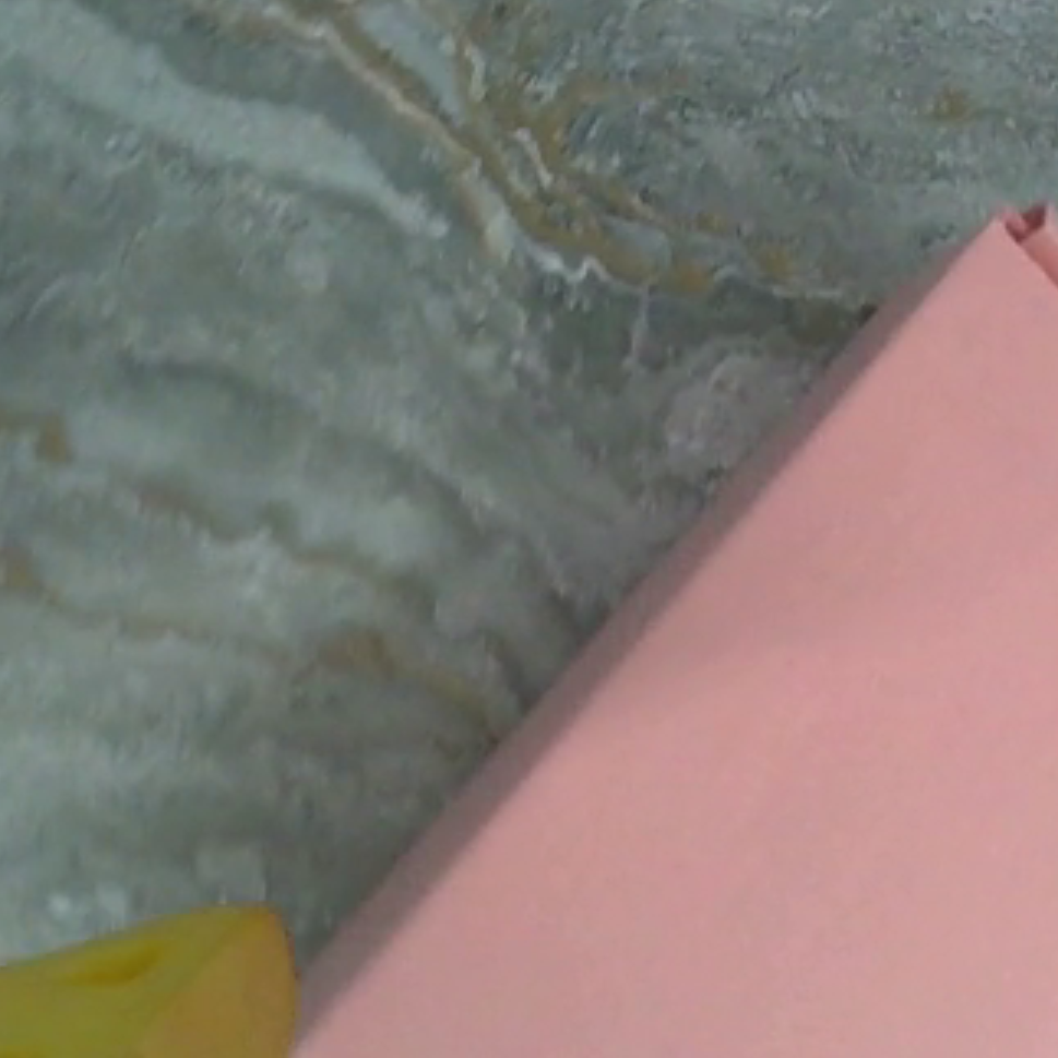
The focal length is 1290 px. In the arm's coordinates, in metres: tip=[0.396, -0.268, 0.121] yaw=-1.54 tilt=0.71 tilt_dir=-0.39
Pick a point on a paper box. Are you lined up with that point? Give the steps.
Paper box: pixel (732, 987)
Where the gripper would land if it went straight down: (524, 894)
Error right in the image ~ 0.026 m
Error up in the image ~ -0.012 m
Image right, in the arm's axes = (cos(yaw), sin(yaw)) = (cos(-1.54), sin(-1.54)) = (0.031, -1.000)
Image up, in the arm's axes = (-sin(yaw), cos(yaw)) = (1.000, 0.031)
Move = error right * image right + error up * image up = 0.026 * (0.031, -1.000) + (-0.012) * (1.000, 0.031) = (-0.011, -0.026) m
Target = tip + move = (0.396, -0.268) + (-0.011, -0.026) = (0.385, -0.294) m
Distance to move = sqrt((-0.011)**2 + (-0.026)**2) = 0.028 m
Lined up (within 0.02 m)? 0.028 >= 0.02, so no
